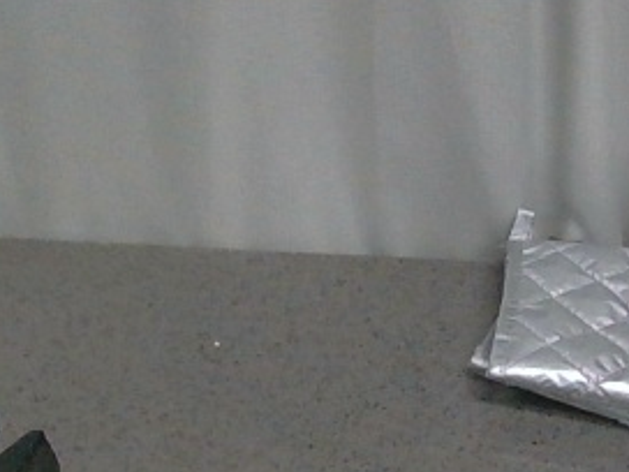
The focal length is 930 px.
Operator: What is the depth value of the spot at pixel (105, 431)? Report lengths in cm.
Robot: 50.3 cm or so.
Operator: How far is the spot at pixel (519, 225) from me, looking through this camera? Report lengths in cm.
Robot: The spot at pixel (519, 225) sits about 61.8 cm away.
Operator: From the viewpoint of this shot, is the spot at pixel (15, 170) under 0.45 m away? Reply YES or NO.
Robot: NO
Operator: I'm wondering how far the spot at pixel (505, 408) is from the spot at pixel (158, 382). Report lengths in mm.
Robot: ~201 mm
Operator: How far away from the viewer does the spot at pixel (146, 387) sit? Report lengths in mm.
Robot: Approximately 536 mm.
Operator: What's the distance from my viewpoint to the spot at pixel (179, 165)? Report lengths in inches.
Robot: The depth is 25.3 in.
